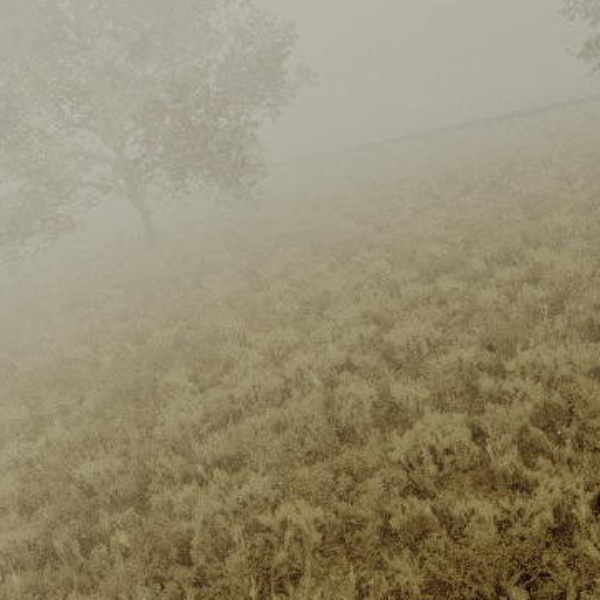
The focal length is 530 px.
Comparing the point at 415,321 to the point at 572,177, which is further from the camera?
the point at 572,177

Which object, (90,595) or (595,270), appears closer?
(90,595)

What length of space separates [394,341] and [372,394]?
59.4 inches

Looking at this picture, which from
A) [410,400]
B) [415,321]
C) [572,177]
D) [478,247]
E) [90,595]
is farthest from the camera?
[572,177]

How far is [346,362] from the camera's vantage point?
8.21 metres

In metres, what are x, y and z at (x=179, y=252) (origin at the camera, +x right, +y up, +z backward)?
(-4.15, 1.71, -18.39)

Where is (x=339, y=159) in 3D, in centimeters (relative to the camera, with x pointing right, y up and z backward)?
(258, 904, -3337)

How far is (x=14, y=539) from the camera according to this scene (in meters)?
5.59

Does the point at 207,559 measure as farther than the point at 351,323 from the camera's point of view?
No

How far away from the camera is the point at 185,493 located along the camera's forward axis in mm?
5652

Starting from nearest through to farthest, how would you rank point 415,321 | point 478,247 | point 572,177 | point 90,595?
1. point 90,595
2. point 415,321
3. point 478,247
4. point 572,177

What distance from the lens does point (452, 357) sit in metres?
6.70

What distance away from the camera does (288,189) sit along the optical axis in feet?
85.9

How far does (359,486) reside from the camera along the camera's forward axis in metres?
5.09

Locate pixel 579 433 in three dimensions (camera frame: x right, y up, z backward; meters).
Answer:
(2.83, -1.34, -5.33)

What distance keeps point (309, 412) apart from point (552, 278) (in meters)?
5.14

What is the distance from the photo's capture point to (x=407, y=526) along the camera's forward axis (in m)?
4.82

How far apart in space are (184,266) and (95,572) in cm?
1091

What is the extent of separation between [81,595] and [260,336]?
4452 millimetres

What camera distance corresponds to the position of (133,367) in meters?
8.98

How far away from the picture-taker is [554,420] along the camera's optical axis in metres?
5.79

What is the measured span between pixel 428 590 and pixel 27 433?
273 inches
